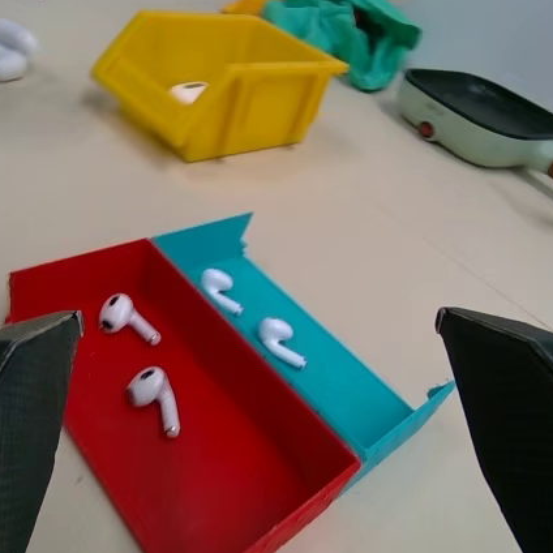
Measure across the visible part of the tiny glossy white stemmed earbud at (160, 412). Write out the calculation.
True size ~ 3.4 cm
Opposite edges: (140, 371), (173, 438)
Size in the image = sqrt((173 - 140)**2 + (438 - 371)**2) = 75 px
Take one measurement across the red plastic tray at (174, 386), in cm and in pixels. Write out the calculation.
True size ~ 8.6 cm
Opposite edges: (86, 460), (237, 334)
Size in the image = sqrt((237 - 86)**2 + (460 - 334)**2) = 197 px
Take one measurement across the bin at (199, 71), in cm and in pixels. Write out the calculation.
True size ~ 18.4 cm
Opposite edges: (127, 26), (304, 136)
Size in the image = sqrt((304 - 127)**2 + (136 - 26)**2) = 208 px
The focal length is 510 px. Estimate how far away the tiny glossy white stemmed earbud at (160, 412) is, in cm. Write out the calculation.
Depth = focal length * true size / size in the image = 510 * 3.4 / 75 = 23.1 cm
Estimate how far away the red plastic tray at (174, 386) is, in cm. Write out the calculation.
Depth = focal length * true size / size in the image = 510 * 8.6 / 197 = 22.3 cm
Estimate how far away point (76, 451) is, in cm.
21.0
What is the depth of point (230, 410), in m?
0.244
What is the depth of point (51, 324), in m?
0.087
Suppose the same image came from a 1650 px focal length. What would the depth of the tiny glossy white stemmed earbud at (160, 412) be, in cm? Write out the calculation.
Depth = focal length * true size / size in the image = 1650 * 3.4 / 75 = 74.8 cm
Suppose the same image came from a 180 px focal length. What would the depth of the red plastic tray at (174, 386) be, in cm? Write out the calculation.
Depth = focal length * true size / size in the image = 180 * 8.6 / 197 = 7.9 cm
